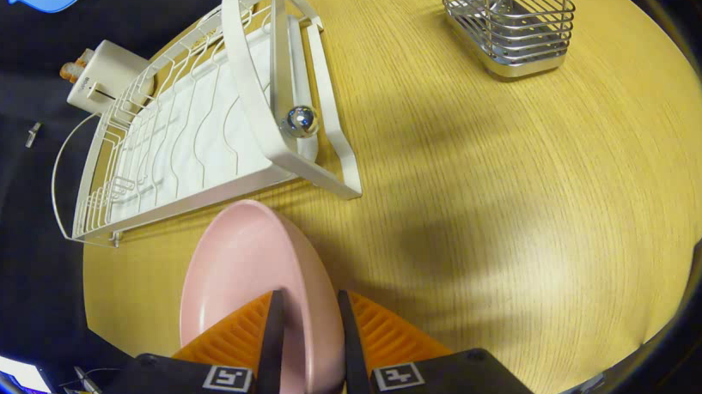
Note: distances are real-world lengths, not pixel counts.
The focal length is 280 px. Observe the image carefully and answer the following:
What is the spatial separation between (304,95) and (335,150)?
0.222ft

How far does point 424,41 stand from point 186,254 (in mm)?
315

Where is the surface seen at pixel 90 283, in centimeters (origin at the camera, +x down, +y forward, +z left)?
(20.1, 33.1, 47.4)

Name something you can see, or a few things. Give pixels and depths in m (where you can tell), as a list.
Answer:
- pink plate (258, 275)
- wire basket (508, 13)
- desk (529, 207): 0.135 m
- white dish rack (204, 122): 0.278 m

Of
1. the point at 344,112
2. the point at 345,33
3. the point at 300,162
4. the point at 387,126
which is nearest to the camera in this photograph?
the point at 300,162

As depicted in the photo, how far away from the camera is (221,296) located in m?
0.194

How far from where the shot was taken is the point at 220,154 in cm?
25.1

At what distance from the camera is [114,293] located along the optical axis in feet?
0.936

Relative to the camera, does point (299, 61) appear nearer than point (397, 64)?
No

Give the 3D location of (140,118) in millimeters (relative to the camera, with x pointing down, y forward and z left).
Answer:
(-151, 362, 353)

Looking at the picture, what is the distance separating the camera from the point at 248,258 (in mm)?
187

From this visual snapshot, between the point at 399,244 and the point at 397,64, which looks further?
the point at 397,64

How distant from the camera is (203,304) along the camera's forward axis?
19.6 cm

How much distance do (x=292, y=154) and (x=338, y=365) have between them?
96mm

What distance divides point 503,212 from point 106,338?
57.1cm

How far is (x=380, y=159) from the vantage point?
18.5 cm

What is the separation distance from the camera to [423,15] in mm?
206

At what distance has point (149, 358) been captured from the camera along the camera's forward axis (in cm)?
5.8
